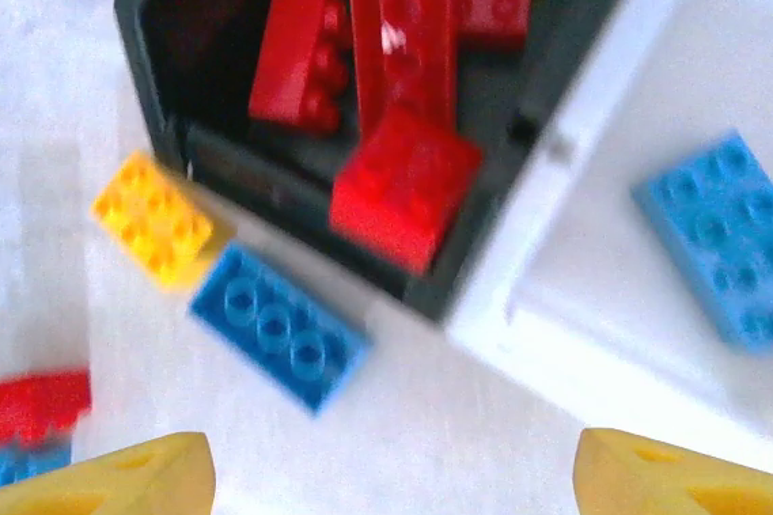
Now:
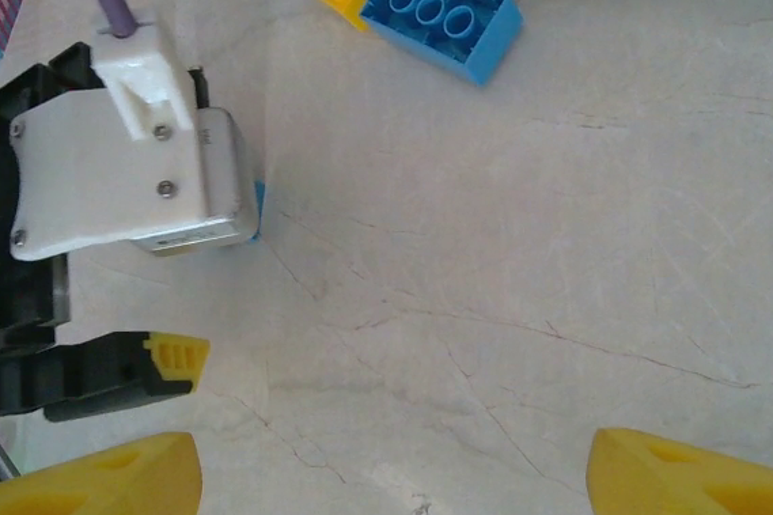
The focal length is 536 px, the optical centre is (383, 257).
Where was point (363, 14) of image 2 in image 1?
[193, 306]
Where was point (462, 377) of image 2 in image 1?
out of view
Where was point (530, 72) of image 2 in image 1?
[381, 394]
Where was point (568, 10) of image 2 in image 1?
[422, 336]
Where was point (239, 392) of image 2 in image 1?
out of view
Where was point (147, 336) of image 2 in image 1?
moved
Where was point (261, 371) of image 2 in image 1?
out of view
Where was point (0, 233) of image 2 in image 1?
moved
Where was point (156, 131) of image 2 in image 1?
out of view
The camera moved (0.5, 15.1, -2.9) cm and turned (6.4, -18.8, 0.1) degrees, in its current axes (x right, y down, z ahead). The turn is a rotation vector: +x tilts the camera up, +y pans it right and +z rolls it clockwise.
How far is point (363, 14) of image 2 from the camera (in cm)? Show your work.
Same point in image 1: (193, 306)
Lens distortion: small
Without the rotation = (193, 306) rotated by (-6.4, 18.8, -0.1) degrees = (375, 363)
Shift in y = 363 − 14 = 349 px
Pixels from centre = 363 − 257 = 106 px
Depth = (focal length × move down − pixels from centre × move ahead) ÷ shift = (536 × 15.1 − 106 × (-2.9)) ÷ 349 = (8093.6 − (-307.4)) ÷ 349 = 8401 ÷ 349 = 24.1 cm
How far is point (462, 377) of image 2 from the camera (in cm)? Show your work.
Same point in image 1: out of view, so can't triangulate
Depth by eye ≈ 21.5 cm
